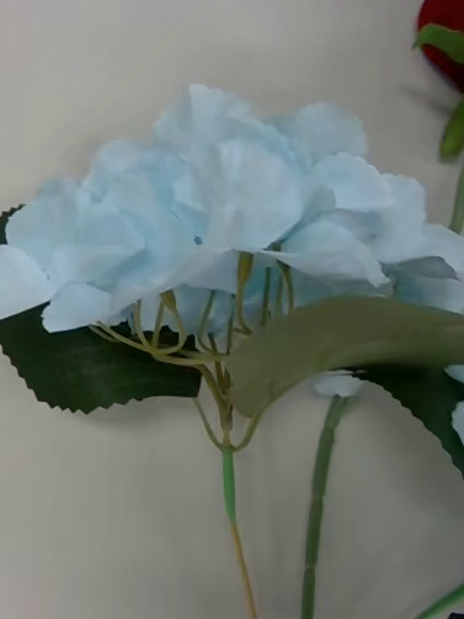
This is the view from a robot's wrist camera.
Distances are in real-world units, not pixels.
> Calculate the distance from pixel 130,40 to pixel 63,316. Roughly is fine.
Just about 127 millimetres.
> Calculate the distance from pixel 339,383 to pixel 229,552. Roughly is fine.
Just about 95 millimetres.
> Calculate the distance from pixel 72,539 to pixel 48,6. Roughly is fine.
Just about 226 millimetres.
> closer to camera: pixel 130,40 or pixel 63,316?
Closer: pixel 63,316
